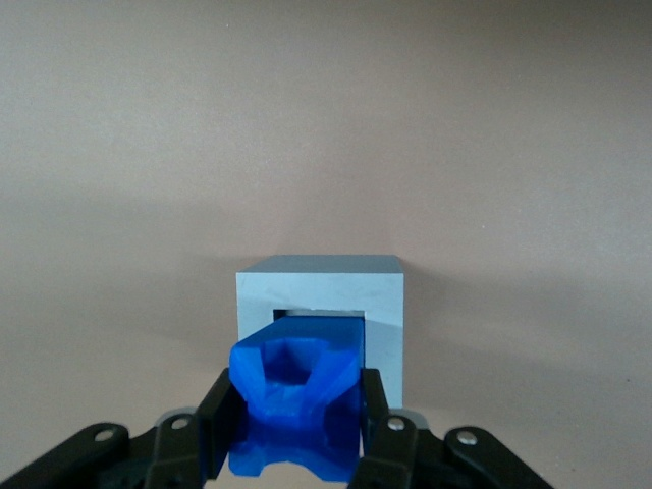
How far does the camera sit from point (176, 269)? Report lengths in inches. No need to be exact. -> Roughly 12 in.
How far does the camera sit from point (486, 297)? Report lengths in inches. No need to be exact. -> Roughly 11 in.
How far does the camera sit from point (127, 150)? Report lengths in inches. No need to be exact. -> Roughly 11 in.
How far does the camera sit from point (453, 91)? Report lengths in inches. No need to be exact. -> Roughly 10 in.
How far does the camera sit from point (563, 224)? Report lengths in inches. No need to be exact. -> Roughly 11 in.
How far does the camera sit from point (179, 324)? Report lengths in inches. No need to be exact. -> Roughly 12 in.
